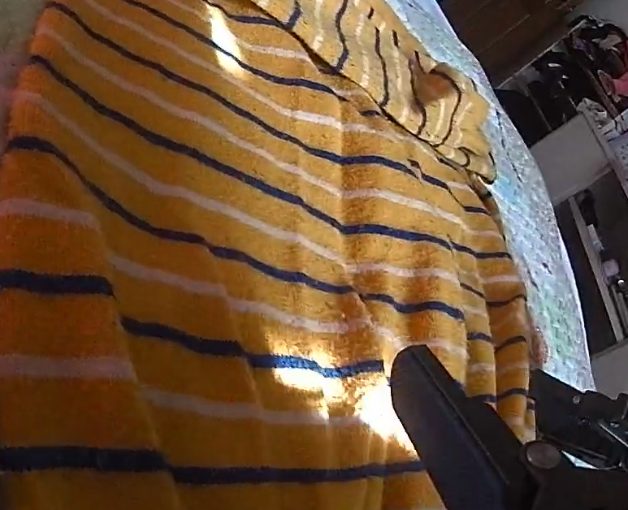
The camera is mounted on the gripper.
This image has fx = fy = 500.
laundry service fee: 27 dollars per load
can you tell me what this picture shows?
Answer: a mustard yellow sweater with navy and pale stripes is spread out on a patterned cover, with a black gripper in front and cluttered shelves in the background.
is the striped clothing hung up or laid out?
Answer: it's laid out fairly flat, with a few soft creases.
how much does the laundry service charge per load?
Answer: it charges 27 dollars per load.
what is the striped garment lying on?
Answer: it's lying on a bed-like surface with a pale, multicoloured patterned cover.
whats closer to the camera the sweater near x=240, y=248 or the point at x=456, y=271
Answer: sweater near x=240, y=248
